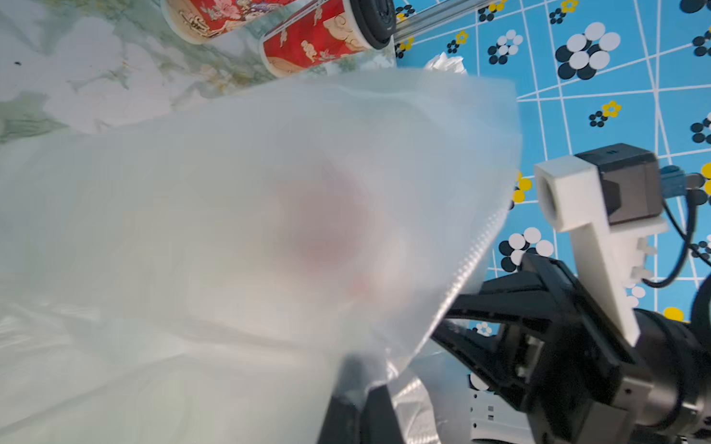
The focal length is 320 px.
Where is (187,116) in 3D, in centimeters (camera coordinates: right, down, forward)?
(-17.1, -10.2, 31.9)

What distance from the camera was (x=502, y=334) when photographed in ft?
0.688

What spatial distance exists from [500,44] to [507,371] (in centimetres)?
79.1

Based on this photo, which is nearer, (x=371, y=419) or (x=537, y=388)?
(x=371, y=419)

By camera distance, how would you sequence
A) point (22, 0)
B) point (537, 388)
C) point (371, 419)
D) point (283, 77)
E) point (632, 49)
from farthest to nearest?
point (632, 49), point (283, 77), point (22, 0), point (537, 388), point (371, 419)

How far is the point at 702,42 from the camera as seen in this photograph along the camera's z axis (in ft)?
1.882

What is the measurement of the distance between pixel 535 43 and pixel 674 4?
9.24 inches

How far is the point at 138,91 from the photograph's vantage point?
302 mm

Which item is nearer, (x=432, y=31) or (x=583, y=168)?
(x=583, y=168)

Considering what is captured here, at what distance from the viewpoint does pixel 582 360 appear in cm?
18.0

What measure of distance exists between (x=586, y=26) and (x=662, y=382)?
76.2cm

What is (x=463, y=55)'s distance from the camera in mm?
812

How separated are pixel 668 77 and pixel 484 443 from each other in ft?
2.323

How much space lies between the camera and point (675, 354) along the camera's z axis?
0.181 meters

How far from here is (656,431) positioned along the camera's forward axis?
0.184m

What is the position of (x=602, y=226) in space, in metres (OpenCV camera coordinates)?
(0.121, 0.001, 0.160)

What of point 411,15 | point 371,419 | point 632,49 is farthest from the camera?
point 411,15

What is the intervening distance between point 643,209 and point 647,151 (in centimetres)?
2.6

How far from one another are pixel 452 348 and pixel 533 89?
72.8 centimetres

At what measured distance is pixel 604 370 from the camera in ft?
0.539

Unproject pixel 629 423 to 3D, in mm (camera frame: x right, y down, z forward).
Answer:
(125, 86, 158)

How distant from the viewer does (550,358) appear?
0.185 meters
